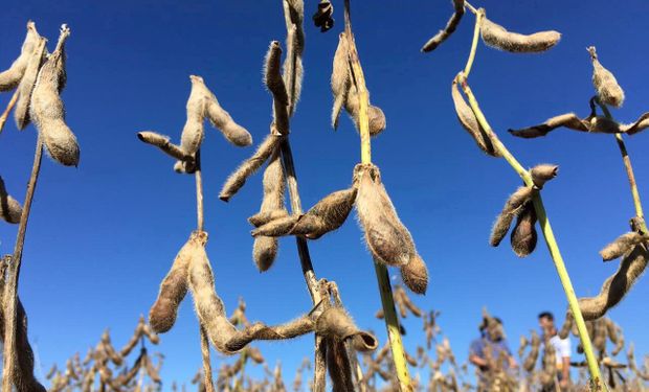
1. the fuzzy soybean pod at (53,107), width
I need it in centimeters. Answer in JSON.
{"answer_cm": 1.2}
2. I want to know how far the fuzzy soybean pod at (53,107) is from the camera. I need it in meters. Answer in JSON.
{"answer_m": 0.293}
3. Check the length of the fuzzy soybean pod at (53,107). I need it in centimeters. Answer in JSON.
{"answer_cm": 4.7}
